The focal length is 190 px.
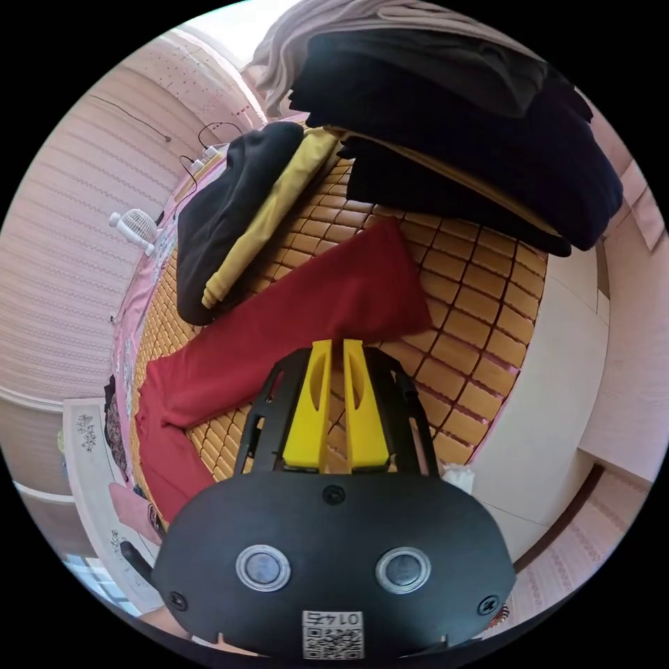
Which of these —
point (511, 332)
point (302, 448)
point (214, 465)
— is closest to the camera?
point (302, 448)

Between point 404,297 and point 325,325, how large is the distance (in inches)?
2.88

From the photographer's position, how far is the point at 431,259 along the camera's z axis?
150 millimetres

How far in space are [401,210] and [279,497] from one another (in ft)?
0.761

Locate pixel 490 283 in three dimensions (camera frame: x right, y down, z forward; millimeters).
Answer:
(128, -48, 127)

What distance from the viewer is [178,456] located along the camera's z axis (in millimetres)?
237

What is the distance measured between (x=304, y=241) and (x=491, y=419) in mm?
253

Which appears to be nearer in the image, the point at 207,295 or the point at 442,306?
the point at 442,306

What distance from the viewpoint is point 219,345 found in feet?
0.766

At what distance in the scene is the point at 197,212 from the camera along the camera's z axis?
0.715 ft

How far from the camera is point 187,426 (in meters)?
0.249

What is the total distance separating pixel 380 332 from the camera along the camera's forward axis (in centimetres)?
15.5

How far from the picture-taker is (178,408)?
0.249 metres

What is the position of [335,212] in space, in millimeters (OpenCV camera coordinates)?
(0, -151, 199)

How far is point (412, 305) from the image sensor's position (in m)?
0.146

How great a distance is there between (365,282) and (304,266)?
65 millimetres

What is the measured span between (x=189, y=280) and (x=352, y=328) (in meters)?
0.215

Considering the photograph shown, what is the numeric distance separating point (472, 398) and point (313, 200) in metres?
0.280

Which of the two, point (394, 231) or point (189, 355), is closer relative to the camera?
point (394, 231)

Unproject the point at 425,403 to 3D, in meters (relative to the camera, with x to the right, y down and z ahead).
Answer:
(0.069, 0.048, 0.137)

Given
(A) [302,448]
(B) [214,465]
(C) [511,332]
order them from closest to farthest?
(A) [302,448] → (C) [511,332] → (B) [214,465]

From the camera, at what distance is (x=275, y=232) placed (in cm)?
23.0
